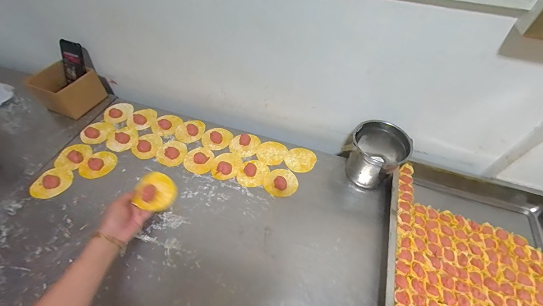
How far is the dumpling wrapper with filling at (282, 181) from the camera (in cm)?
66.8
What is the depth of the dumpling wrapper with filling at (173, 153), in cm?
72.1
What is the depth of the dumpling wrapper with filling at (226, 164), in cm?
70.0
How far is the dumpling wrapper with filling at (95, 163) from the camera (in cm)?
69.1
